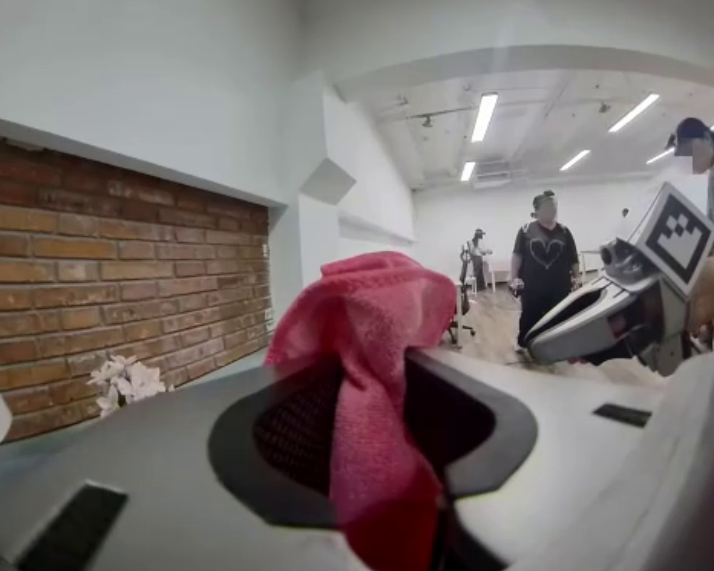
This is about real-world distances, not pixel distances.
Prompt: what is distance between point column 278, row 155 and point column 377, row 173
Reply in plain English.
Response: It comes to 184.6 centimetres.

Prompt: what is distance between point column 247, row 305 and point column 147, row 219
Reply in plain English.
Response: It comes to 52.0 centimetres.

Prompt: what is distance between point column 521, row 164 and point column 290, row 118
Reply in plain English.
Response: It comes to 502.9 centimetres.

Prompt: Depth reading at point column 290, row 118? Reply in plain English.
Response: I'd say 92.9 centimetres.

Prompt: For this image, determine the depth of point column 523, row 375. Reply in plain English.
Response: Around 7.0 centimetres.

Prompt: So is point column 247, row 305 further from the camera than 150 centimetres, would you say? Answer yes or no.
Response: no

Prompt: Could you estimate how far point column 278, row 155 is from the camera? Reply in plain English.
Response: About 90.7 centimetres.

